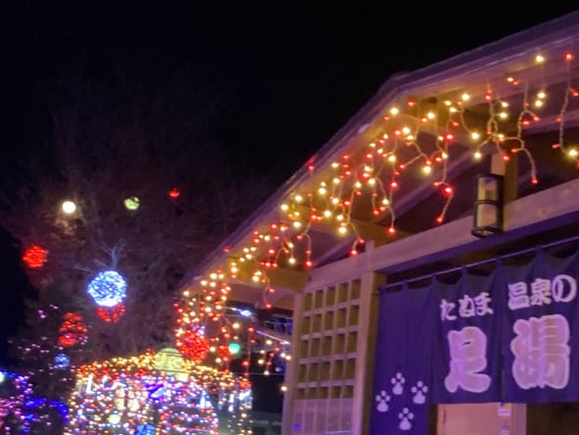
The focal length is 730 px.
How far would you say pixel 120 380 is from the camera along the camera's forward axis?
472 inches

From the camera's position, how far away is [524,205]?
4.58 metres

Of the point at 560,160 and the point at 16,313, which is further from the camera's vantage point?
the point at 16,313

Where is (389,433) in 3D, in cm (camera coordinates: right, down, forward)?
(76, 162, 528)

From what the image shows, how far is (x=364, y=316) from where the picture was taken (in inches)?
231

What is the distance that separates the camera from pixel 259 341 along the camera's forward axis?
17602mm

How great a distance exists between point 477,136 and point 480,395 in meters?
1.73

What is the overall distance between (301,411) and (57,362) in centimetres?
1281

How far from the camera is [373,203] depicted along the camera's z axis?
20.5 ft

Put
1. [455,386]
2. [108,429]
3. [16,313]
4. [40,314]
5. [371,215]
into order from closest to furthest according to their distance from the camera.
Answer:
1. [455,386]
2. [371,215]
3. [108,429]
4. [40,314]
5. [16,313]

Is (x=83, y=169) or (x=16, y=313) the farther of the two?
(x=16, y=313)

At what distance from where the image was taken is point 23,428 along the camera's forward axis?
17.3 meters

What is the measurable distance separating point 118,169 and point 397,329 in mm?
15914

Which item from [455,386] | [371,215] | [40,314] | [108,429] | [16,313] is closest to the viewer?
[455,386]

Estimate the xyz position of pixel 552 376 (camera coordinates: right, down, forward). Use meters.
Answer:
(1.49, 0.90, 3.97)

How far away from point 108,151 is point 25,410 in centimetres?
723

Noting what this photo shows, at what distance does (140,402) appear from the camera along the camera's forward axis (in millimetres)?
12235

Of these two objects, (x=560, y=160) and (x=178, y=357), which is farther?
(x=178, y=357)

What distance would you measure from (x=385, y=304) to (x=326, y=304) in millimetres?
962

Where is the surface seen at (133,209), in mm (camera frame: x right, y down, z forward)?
(-4174, -165, 20022)

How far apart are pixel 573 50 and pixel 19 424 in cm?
1718

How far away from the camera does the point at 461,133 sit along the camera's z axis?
4.99 m

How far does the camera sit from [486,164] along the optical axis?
217 inches
